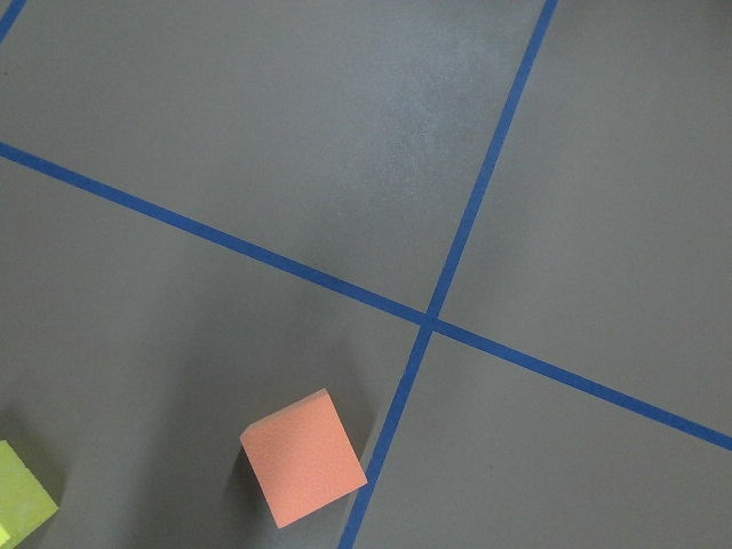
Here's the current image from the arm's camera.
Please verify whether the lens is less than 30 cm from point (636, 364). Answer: No
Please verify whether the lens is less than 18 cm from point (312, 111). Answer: No
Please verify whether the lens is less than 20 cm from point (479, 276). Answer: No
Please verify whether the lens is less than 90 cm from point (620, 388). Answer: Yes
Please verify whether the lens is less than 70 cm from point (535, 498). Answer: Yes
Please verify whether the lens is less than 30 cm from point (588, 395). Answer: No
